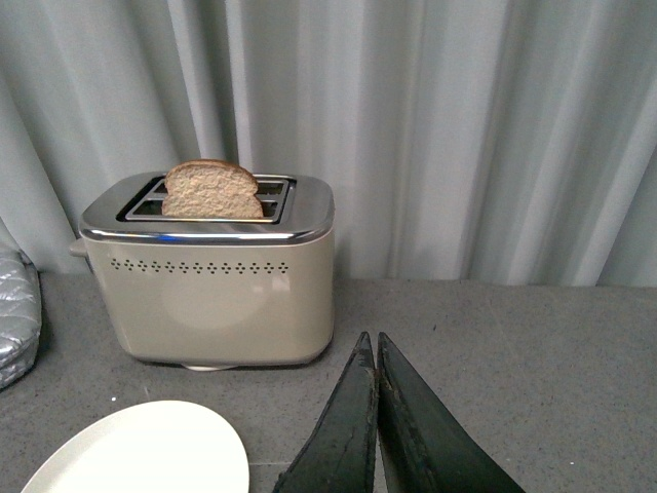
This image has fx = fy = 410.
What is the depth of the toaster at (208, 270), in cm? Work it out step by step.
True size ≈ 23.7 cm
Edge pixels: (92, 270), (332, 272)
Size in the image = √((332 - 92)² + (272 - 270)²) = 240 px
Depth = focal length · true size / size in the image = 410 · 23.7 / 240 = 40.5 cm
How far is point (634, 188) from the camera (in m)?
0.538
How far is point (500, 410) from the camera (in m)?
0.420
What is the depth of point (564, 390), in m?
0.442
